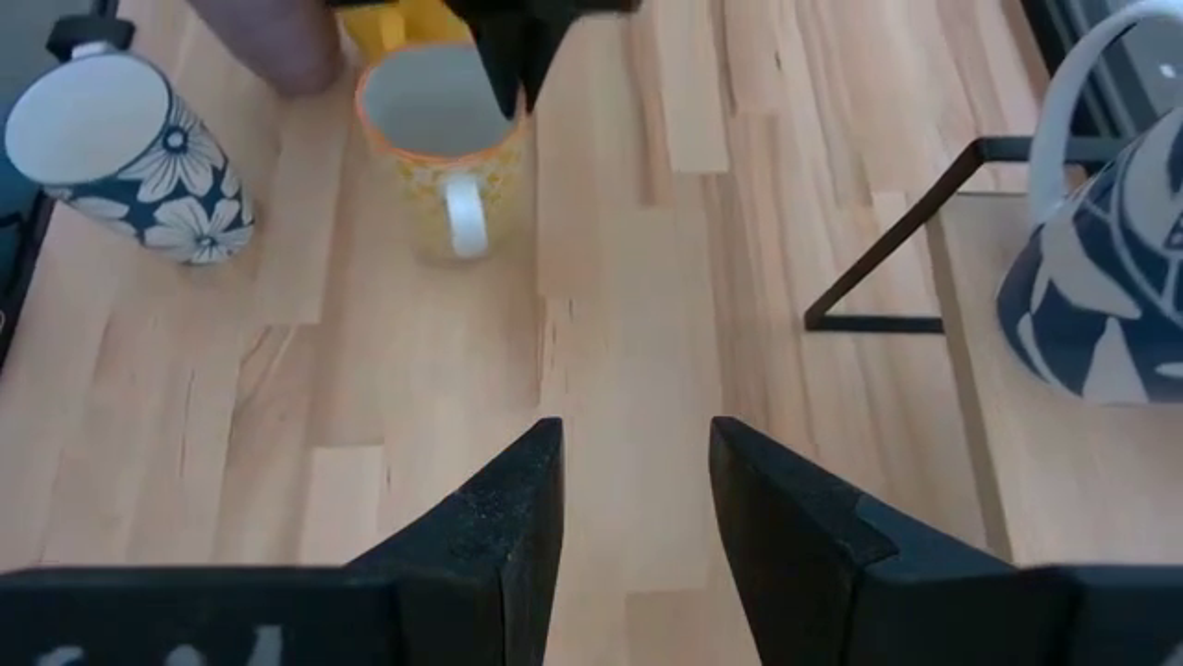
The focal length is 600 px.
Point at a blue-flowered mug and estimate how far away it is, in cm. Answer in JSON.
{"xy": [108, 139], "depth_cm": 30.3}
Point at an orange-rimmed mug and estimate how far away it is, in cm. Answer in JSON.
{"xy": [437, 126], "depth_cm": 34.0}
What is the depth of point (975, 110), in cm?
44.0
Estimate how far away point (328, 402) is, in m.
0.36
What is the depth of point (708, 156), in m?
0.42
